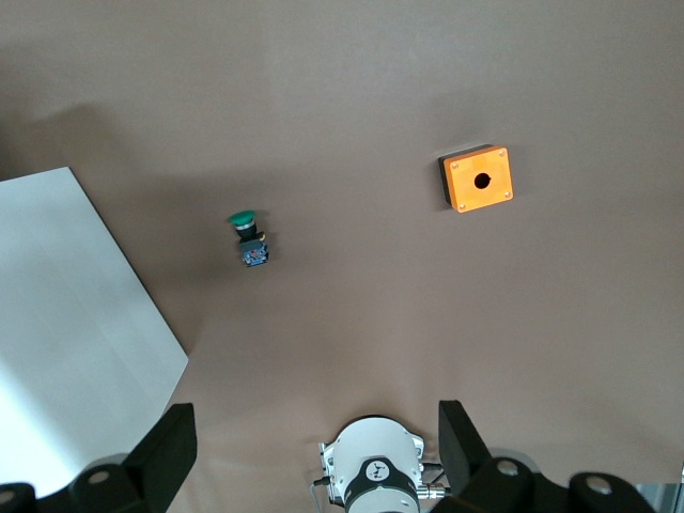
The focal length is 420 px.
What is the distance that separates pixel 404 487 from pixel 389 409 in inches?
5.65

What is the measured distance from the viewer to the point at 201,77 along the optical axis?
553 mm

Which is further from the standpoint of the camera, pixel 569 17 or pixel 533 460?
pixel 533 460

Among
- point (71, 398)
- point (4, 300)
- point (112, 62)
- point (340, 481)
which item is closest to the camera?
point (4, 300)

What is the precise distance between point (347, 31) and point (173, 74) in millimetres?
239

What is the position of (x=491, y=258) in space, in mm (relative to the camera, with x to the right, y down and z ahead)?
(236, 0, 665)

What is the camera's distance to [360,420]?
2.485ft

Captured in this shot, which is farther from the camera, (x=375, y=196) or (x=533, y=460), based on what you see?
(x=533, y=460)

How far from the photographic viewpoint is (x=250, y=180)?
0.60m

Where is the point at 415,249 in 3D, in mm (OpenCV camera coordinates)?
(112, -14, 654)

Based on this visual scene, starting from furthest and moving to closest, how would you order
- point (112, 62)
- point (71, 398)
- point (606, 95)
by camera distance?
point (606, 95), point (112, 62), point (71, 398)

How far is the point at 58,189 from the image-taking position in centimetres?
54.1

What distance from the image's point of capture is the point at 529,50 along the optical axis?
56.0 centimetres

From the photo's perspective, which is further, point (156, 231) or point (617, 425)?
point (617, 425)

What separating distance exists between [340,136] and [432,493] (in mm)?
663

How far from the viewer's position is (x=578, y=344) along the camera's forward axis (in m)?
0.73

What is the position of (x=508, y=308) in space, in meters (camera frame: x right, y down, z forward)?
(0.278, 0.085, 0.699)

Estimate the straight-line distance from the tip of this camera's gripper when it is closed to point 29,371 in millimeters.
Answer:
371

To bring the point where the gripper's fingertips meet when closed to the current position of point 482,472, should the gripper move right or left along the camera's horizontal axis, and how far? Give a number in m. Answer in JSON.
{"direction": "right", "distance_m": 0.046}

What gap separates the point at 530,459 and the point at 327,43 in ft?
2.76

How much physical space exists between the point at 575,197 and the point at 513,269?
5.70 inches

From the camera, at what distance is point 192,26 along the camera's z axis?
1.744 feet

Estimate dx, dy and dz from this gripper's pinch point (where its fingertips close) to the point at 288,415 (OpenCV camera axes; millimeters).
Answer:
(-92, 228, 592)

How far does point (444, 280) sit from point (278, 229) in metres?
0.28

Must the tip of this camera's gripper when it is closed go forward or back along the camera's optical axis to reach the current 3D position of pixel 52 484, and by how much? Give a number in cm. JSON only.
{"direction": "forward", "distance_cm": 22.4}

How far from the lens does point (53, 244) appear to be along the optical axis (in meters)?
0.49

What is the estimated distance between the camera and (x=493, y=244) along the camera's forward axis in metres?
0.66
